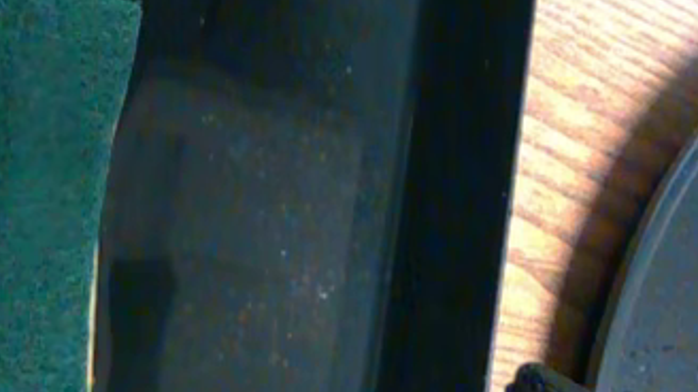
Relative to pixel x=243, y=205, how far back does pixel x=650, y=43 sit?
~8.1 centimetres
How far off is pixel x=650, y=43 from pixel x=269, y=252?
~16.7 centimetres
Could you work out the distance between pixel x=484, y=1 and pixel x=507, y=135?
~4.1 centimetres
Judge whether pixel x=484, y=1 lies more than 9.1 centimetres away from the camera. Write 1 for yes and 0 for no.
1
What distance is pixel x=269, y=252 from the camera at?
~19.3 centimetres
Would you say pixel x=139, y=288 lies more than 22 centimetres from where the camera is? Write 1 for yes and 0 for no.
0
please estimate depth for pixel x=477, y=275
~18.6 centimetres
